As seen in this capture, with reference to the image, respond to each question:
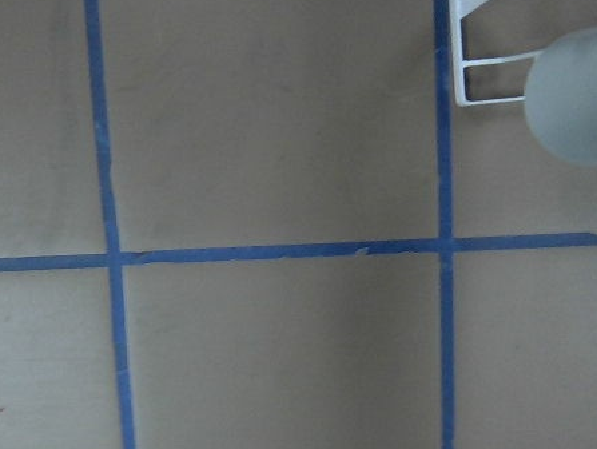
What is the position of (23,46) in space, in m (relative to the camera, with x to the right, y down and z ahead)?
(-0.189, -0.123, 0.416)

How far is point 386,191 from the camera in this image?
0.440 meters

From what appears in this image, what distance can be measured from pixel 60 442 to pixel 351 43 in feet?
1.174

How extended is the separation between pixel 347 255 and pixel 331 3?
173 millimetres

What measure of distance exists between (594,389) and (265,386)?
0.242 m

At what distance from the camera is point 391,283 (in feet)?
1.469

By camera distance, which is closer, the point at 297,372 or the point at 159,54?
the point at 159,54

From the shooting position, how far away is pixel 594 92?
1.008ft

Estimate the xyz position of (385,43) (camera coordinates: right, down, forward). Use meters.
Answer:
(0.059, -0.123, 0.430)

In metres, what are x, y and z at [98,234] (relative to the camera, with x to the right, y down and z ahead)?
(-0.143, 0.007, 0.432)

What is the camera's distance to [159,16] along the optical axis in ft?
1.375

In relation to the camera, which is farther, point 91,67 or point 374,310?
point 374,310

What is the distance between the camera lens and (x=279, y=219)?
0.438 meters

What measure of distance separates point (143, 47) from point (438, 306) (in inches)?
10.88

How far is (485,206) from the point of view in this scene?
17.54 inches

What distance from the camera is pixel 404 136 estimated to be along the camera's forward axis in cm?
43.7

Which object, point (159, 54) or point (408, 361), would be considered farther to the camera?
point (408, 361)

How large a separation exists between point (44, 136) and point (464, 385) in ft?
1.148

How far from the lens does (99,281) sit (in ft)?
1.428

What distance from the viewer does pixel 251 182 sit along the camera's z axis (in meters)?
0.434

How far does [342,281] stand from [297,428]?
4.55 inches
